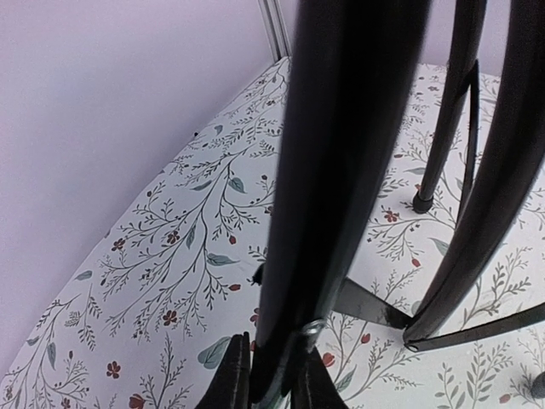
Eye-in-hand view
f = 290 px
How far does the spot at pixel [413, 343] lie from the point of view of this shot?
Options: 6.4 in | 17.2 in | 10.5 in | 28.2 in
6.4 in

How far away does the spot at pixel [374, 326] sit from the point where this was shot?
Options: 7.2 in | 15.3 in | 5.0 in | 10.5 in
7.2 in

Measure how much further back the spot at pixel [394, 348] is relative to the spot at pixel [290, 365].
Options: 7.9 in | 4.1 in
4.1 in

How far into the scene is the spot at pixel [28, 195], counting from the camera?
Options: 21.6 in | 6.4 in | 14.4 in | 9.6 in
9.6 in

